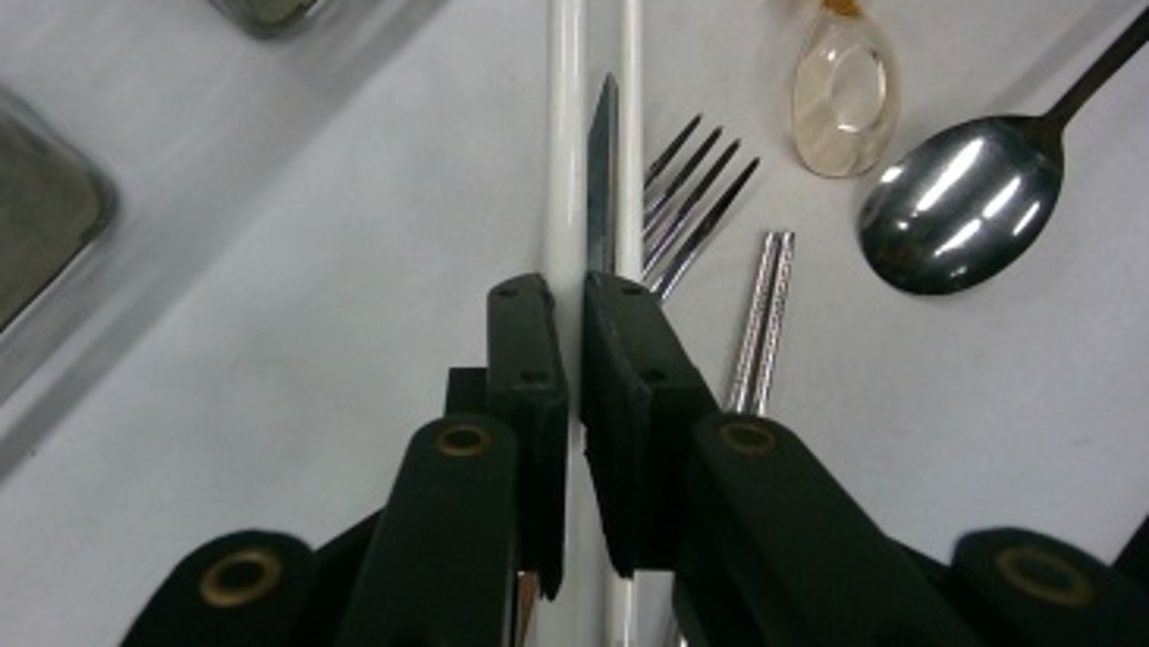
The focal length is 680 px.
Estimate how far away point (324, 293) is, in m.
0.17
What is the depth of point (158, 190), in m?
0.17
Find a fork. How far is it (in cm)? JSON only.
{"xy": [676, 243], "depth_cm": 17.4}
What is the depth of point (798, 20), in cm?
18.4
